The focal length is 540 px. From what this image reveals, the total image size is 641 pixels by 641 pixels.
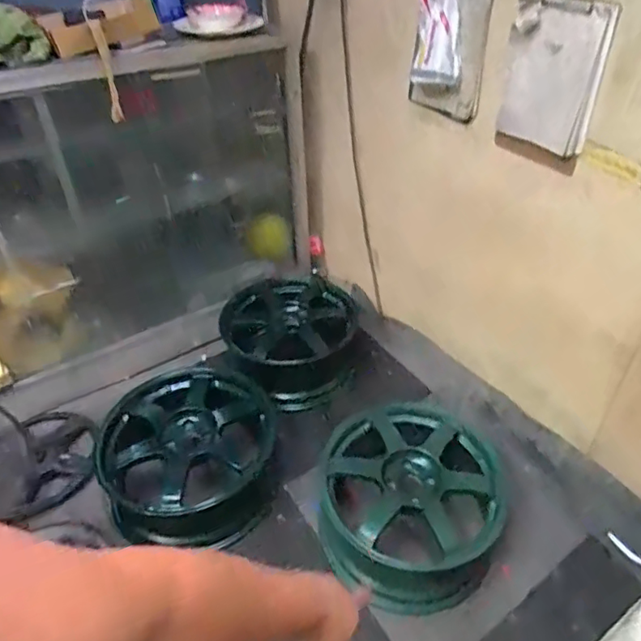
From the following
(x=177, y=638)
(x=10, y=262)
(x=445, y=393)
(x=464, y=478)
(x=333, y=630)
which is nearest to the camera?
(x=177, y=638)

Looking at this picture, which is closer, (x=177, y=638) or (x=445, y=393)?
(x=177, y=638)

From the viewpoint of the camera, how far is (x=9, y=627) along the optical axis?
0.267 m

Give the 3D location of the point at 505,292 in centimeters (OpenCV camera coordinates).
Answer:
(59.8, -9.0, 171.4)

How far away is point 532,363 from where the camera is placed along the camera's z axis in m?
1.646

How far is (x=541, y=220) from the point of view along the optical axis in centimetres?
147.0

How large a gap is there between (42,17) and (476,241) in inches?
54.80

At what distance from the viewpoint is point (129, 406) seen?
1674mm

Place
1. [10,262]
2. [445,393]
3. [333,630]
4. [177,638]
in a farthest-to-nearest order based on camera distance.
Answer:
[445,393], [10,262], [333,630], [177,638]

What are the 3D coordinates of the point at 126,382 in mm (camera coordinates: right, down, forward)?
(-689, 215, 1989)

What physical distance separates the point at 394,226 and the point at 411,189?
17.1 cm

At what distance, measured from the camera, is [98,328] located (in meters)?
1.865

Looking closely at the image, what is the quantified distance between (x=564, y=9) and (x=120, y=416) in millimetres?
1577

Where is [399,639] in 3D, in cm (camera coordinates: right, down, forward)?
(19.6, 77.7, 138.7)

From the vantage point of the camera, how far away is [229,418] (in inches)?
64.87

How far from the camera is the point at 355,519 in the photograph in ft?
4.567

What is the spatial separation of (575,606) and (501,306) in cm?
83.2

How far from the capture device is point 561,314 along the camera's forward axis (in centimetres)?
153.0

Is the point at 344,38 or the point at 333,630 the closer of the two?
the point at 333,630

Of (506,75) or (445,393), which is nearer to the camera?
(506,75)

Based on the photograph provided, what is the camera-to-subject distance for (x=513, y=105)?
4.273ft

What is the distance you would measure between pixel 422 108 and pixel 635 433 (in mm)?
1056

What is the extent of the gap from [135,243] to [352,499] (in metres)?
1.055
